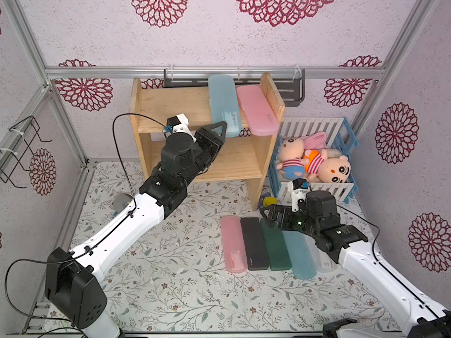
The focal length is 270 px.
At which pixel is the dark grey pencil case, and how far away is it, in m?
(256, 248), 0.943 m
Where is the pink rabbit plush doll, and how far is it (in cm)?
(291, 165), 105.9 cm
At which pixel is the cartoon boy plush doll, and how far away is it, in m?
(318, 166), 1.055 m
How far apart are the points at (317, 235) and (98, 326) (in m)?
0.52
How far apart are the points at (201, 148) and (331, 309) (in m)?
0.65
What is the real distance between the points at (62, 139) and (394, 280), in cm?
117.8
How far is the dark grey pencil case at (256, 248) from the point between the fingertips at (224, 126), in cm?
46.2
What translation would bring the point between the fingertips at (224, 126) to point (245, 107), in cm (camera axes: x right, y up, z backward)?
6.4, 6.6, -5.0
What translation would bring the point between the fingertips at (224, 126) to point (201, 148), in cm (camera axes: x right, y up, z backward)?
-5.9, -6.7, 7.7
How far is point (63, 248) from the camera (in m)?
0.99
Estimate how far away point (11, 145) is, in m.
0.76
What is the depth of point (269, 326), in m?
0.80
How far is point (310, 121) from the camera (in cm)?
111.3
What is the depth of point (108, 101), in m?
1.06
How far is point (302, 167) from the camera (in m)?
1.06
